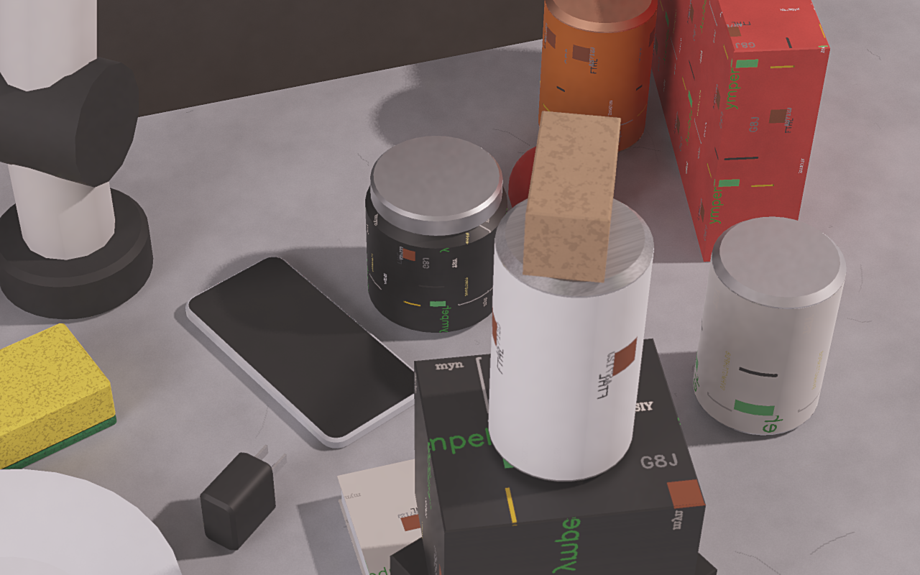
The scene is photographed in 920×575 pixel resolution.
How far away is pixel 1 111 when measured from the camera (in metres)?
1.015

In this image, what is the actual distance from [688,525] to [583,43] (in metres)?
0.441

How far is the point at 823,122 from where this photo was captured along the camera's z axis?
4.119ft

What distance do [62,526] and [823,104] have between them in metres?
0.617

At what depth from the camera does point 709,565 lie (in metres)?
0.896

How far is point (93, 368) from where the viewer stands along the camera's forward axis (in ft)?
3.359

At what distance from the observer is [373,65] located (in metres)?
1.681

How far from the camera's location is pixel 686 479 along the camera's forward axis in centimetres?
80.7

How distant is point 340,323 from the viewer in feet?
3.581

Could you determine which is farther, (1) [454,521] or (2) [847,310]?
(2) [847,310]

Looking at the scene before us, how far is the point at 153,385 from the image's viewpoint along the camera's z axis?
1.063m

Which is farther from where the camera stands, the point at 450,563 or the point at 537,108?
the point at 537,108

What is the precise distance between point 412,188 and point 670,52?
10.44 inches

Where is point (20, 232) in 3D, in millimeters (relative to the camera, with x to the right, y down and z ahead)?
(-271, -34, 1108)

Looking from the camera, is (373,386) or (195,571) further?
(373,386)

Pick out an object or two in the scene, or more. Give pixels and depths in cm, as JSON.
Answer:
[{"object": "can", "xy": [599, 61], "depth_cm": 116.5}, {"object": "box", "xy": [543, 515], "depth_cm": 79.0}]

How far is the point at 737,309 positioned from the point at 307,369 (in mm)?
258

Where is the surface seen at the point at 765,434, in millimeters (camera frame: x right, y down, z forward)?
(176, 85, 1035)
